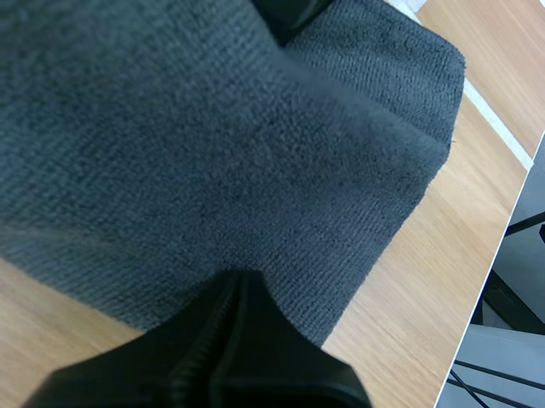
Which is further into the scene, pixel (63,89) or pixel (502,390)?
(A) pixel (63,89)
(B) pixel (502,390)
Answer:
B
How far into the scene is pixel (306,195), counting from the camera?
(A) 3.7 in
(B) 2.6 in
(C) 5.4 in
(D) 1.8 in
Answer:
C
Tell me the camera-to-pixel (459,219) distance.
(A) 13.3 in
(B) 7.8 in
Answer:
B
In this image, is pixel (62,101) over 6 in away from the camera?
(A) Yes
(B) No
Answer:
B
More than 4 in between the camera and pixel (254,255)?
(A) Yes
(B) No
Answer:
A
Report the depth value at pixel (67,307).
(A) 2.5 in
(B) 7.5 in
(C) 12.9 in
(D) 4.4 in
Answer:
D
